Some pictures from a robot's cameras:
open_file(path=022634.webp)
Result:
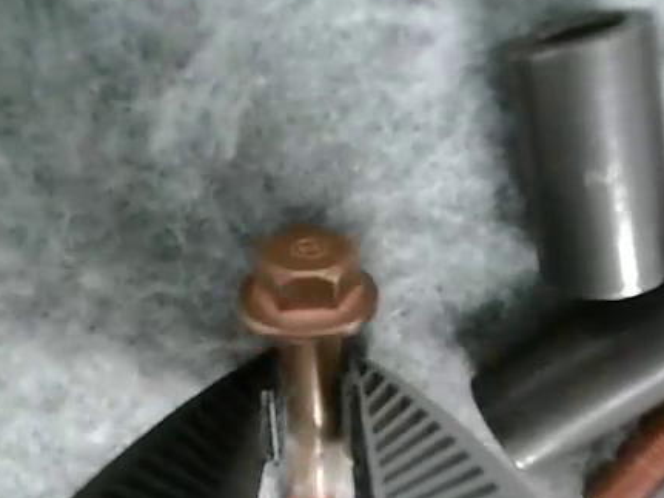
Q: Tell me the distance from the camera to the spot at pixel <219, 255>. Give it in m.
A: 0.11 m
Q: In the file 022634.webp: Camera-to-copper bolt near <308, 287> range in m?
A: 0.10 m
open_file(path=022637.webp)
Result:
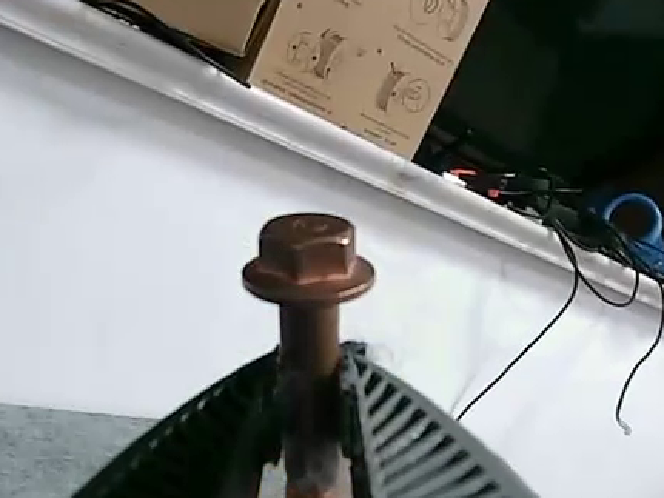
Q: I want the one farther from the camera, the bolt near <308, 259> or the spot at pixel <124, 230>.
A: the spot at pixel <124, 230>
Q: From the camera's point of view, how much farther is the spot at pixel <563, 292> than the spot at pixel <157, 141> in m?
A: 0.31 m
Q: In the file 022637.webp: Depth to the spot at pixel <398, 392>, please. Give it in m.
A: 0.11 m
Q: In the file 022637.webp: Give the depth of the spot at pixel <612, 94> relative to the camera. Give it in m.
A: 0.91 m
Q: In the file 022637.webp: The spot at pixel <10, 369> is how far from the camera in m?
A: 0.47 m
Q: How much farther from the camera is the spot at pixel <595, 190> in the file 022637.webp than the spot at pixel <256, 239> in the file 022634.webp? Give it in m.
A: 0.80 m
